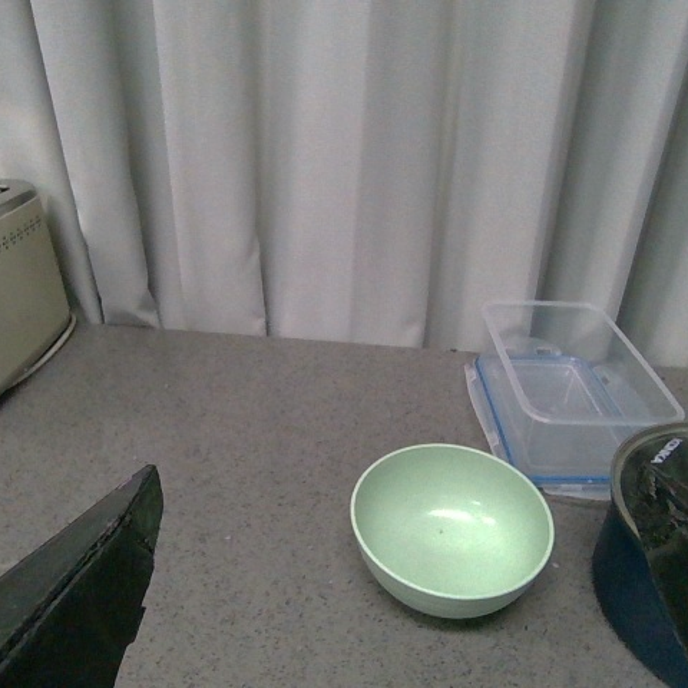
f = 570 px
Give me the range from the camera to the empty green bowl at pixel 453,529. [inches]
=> 17.0 inches
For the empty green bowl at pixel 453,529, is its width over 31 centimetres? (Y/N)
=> N
